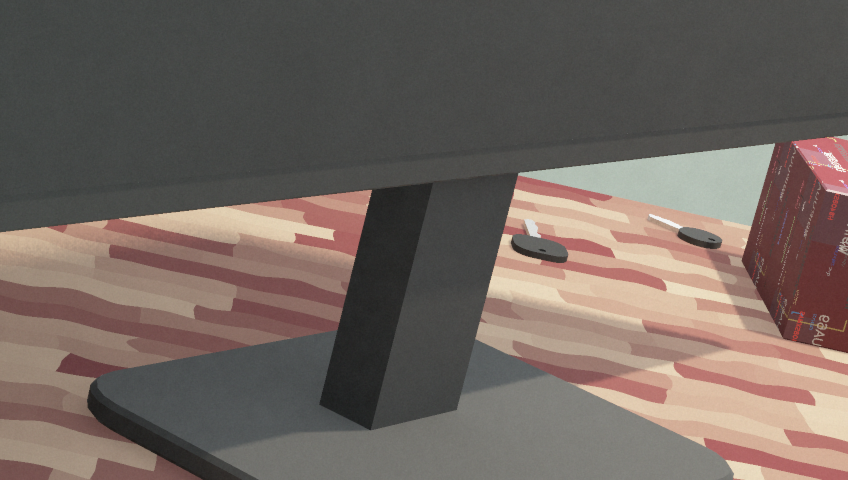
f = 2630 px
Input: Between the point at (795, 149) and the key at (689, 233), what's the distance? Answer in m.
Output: 0.10 meters
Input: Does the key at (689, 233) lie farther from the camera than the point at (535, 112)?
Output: yes
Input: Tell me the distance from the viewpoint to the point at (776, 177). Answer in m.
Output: 1.33 meters
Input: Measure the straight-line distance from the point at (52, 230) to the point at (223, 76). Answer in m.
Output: 0.35 meters
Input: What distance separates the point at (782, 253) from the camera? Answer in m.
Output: 1.28 meters
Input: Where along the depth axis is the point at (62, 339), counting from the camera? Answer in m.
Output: 1.01 meters
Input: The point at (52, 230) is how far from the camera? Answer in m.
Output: 1.14 meters
